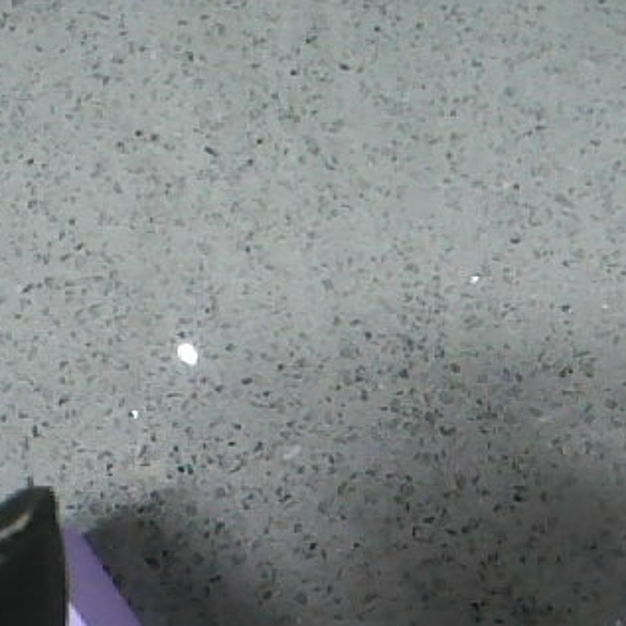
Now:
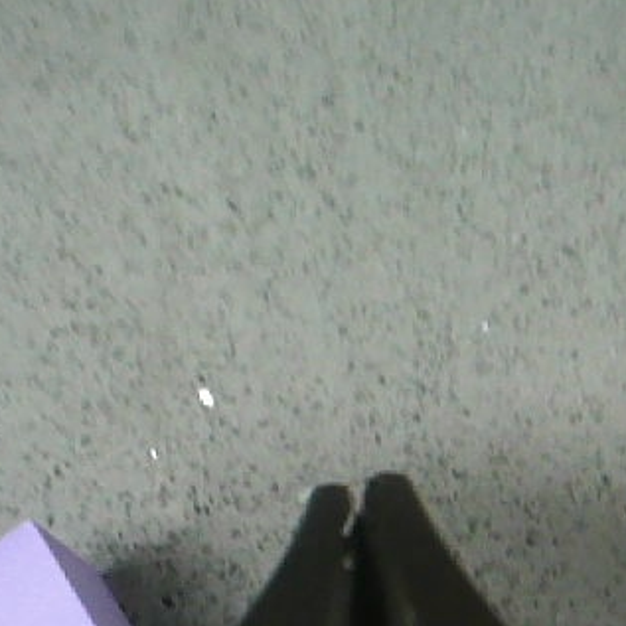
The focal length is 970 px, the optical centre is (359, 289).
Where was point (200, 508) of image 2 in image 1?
[183, 467]
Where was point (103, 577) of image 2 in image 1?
[87, 538]
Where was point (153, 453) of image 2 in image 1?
[133, 412]
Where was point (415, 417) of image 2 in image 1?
[402, 373]
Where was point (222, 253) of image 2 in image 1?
[201, 203]
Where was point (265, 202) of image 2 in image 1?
[246, 149]
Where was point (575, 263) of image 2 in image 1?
[568, 213]
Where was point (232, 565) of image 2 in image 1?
[216, 524]
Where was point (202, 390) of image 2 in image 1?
[182, 347]
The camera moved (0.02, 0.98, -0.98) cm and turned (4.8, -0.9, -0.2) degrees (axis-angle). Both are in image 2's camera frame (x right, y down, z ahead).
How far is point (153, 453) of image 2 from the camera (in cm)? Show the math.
In image 1: (133, 412)
Lens distortion: small
With the camera's turn undone = (133, 412) rotated by (-4.8, 0.9, 0.2) degrees = (145, 494)
Parallax in y = 494 − 453 = 41 px
Pixels from centre = 494 − 289 = 205 px
Depth = (focal length × move down − pixels from centre × move ahead) / parallax = (970 × 0.98 − 205 × (-0.98)) / 41 = (950.6 − (-200.9)) / 41 = 1151.5 / 41 = 28.1 cm
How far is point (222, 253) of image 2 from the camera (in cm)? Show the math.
In image 1: (201, 203)
Lens distortion: small
With the camera's turn undone = (201, 203) rotated by (-4.8, 0.9, 0.2) degrees = (217, 284)
Parallax in y = 284 − 253 = 31 px
Pixels from centre = 284 − 289 = -5 px
Depth = (focal length × move down − pixels from centre × move ahead) / parallax = (970 × 0.98 − (-5) × (-0.98)) / 31 = (950.6 − 4.9) / 31 = 945.7 / 31 = 30.5 cm
